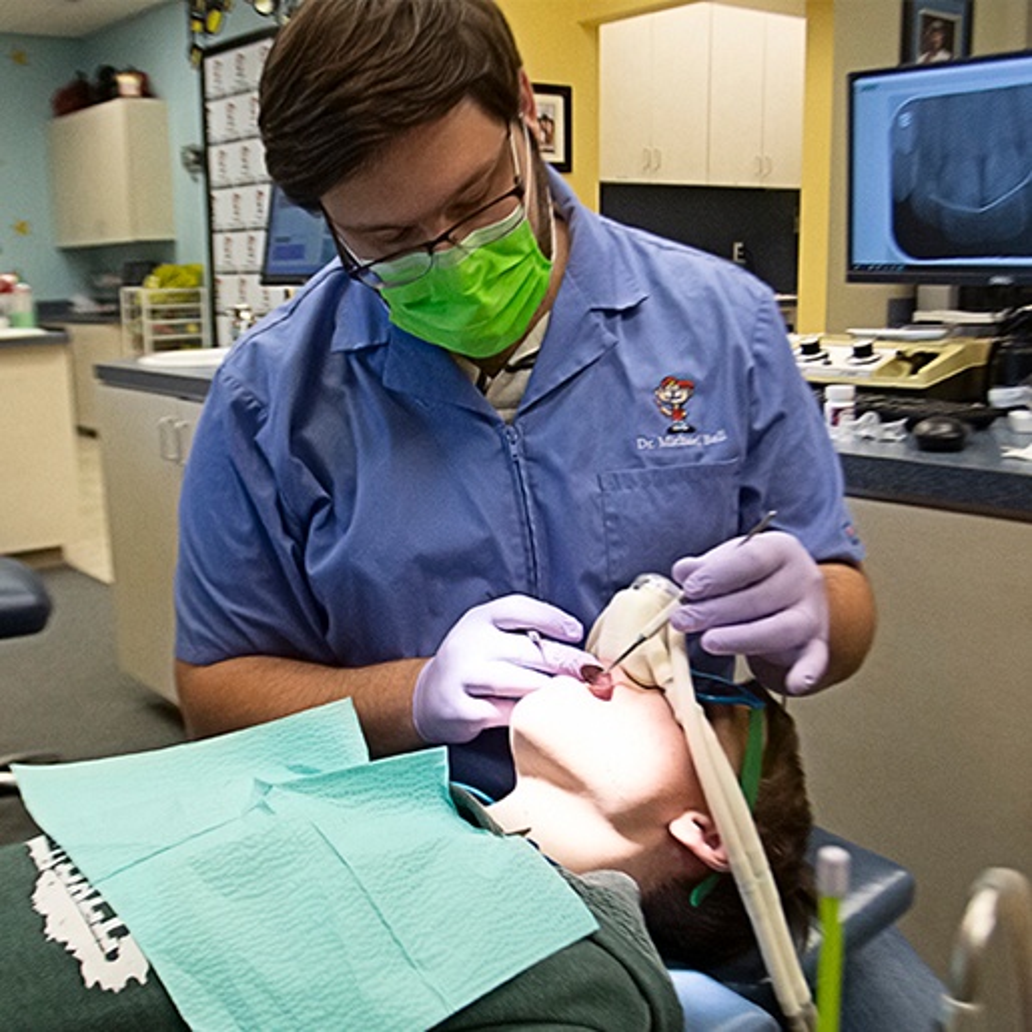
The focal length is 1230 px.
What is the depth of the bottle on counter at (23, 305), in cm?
471.9
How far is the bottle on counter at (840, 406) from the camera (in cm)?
185.4
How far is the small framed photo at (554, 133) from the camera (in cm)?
476.8
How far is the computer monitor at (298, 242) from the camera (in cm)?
265.0
